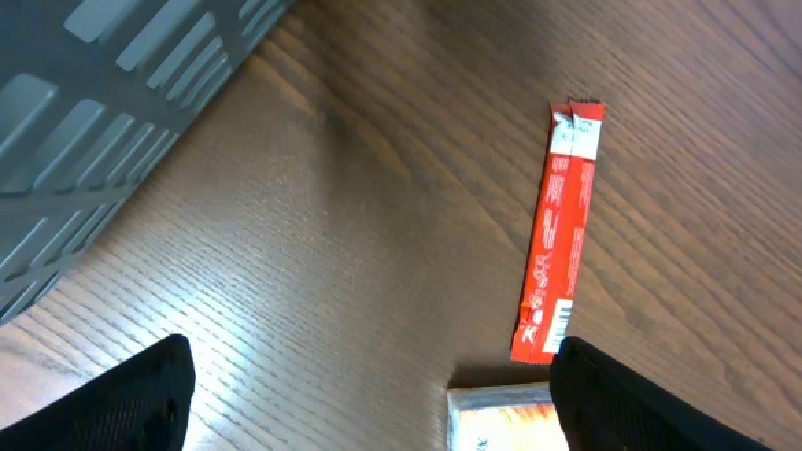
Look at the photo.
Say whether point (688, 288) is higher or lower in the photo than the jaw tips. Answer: Higher.
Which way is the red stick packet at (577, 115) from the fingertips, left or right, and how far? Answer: Right 12.3 cm.
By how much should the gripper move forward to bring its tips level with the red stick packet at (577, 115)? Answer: ~18.7 cm.
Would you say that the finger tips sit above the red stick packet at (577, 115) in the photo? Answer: No.
